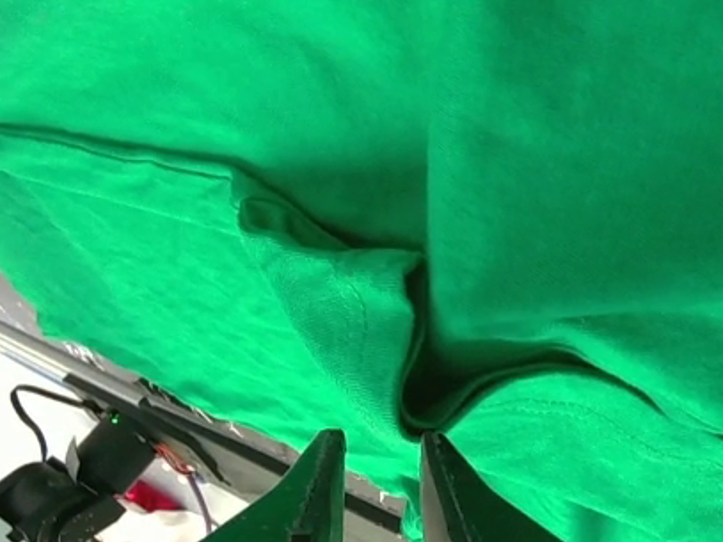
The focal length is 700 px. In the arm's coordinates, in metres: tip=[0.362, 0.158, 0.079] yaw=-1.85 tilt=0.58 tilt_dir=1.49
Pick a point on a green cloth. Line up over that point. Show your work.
Green cloth: pixel (581, 196)
Where the gripper would land: (454, 338)
Offset right in the image ≈ 0.016 m
Offset up in the image ≈ 0.042 m
Image right, in the arm's axes = (cos(yaw), sin(yaw)) = (cos(-1.85), sin(-1.85)) = (-0.276, -0.961)
Image up, in the arm's axes = (-sin(yaw), cos(yaw)) = (0.961, -0.276)
Move = offset right × image right + offset up × image up = 0.016 × (-0.276, -0.961) + 0.042 × (0.961, -0.276) = (0.036, -0.027) m
Goal = tip + move = (0.362, 0.158) + (0.036, -0.027) = (0.398, 0.131) m
Distance to move = √(0.036² + (-0.027)²) = 0.045 m
Lined up already (within 0.02 m)? 0.045 ≥ 0.02, so no
